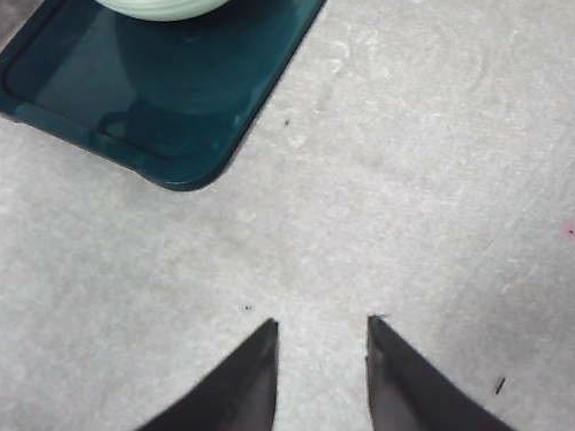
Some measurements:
which one closer to camera, the spot at pixel (x=350, y=50) or the spot at pixel (x=459, y=255)? Format: JSON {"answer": "spot at pixel (x=459, y=255)"}
Find the depth of the spot at pixel (x=8, y=225). Answer in cm. Format: JSON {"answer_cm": 29.2}
Checking: how far is the spot at pixel (x=258, y=33) from the spot at pixel (x=130, y=360) in cm? Format: JSON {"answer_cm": 19.6}
Measure the spot at pixel (x=408, y=145) to the spot at pixel (x=350, y=50), straight line. Answer in cm. Format: JSON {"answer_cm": 7.2}
camera to the spot at pixel (x=130, y=360) distance pls
Answer in cm. Format: JSON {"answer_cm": 25.6}
Estimate how far the spot at pixel (x=12, y=382) lies from the spot at pixel (x=459, y=255) in the physical scene. Answer in cm. Format: JSON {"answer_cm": 22.4}
Which is at a greater distance from the camera, the spot at pixel (x=12, y=382) or the spot at pixel (x=258, y=33)? Format: JSON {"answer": "spot at pixel (x=258, y=33)"}
